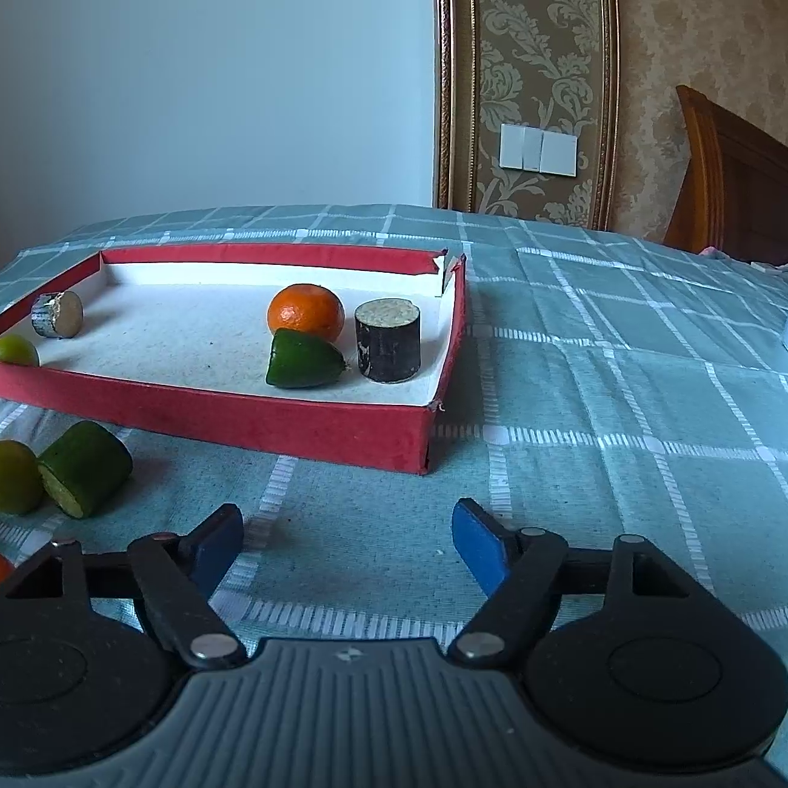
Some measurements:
In a swap of the green tomato @ (11, 348) and the orange @ (300, 307), is the green tomato @ (11, 348)'s trip across the image toward the right or left? right
From this camera angle, which side of the green tomato @ (11, 348) should you avoid searching to find the green chunk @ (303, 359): right or left? left
